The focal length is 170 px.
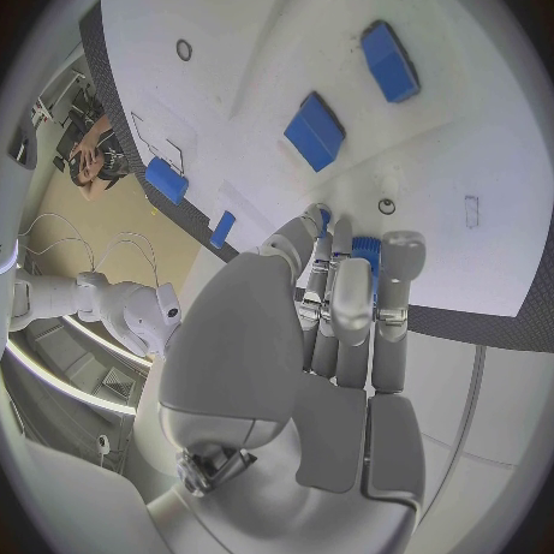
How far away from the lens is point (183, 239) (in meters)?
1.542

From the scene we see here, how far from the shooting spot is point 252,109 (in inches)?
2.99

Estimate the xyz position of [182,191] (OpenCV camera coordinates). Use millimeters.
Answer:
(-136, -97, 200)

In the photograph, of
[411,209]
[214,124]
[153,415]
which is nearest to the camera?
[411,209]

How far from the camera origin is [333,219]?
0.122m

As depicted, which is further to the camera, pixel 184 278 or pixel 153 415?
pixel 184 278

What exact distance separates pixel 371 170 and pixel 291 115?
48mm

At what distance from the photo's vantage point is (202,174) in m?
0.169

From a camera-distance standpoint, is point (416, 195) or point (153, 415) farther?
point (153, 415)

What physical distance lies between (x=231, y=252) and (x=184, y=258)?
1404 mm

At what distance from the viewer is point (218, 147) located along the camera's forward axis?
11.9 cm

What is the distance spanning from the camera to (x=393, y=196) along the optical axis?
0.076 meters

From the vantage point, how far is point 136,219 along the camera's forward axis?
130.5cm

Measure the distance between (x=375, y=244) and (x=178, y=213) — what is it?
19.92 inches

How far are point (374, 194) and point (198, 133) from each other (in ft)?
0.471

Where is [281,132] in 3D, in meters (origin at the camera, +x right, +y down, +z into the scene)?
(0.002, -0.066, 0.081)

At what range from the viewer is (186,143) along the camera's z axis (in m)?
0.115

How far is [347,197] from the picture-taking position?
98mm

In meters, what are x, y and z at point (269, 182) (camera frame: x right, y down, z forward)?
(-0.006, -0.062, 0.124)

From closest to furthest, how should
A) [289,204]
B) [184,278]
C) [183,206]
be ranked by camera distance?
[289,204]
[183,206]
[184,278]

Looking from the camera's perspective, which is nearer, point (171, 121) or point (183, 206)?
point (171, 121)

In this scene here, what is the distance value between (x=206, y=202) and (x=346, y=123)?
0.226 metres

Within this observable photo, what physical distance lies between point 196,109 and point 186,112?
14mm
